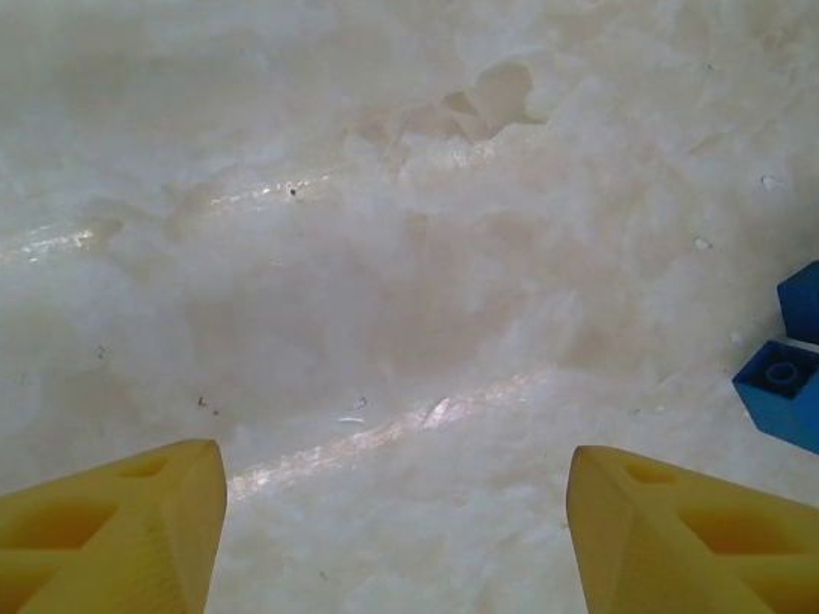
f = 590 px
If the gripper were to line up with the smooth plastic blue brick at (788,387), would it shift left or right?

right

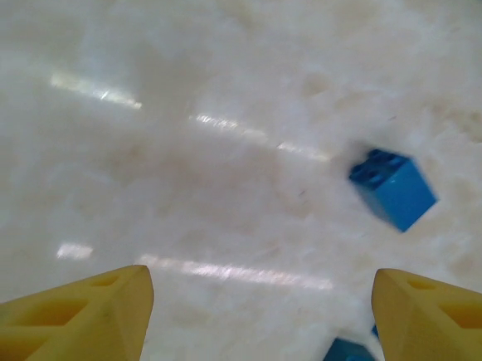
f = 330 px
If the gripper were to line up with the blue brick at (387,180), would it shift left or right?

right

